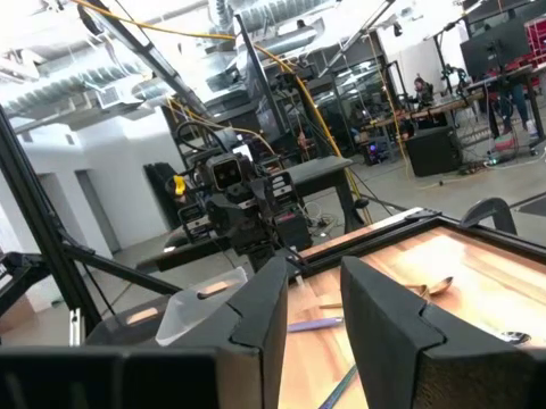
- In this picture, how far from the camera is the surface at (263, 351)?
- about 59 millimeters
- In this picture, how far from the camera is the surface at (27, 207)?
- about 686 millimeters
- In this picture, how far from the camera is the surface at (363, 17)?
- about 5409 millimeters
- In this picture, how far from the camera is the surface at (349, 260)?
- about 103 millimeters
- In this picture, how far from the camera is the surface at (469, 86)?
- about 4162 millimeters
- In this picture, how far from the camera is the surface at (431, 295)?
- about 520 millimeters
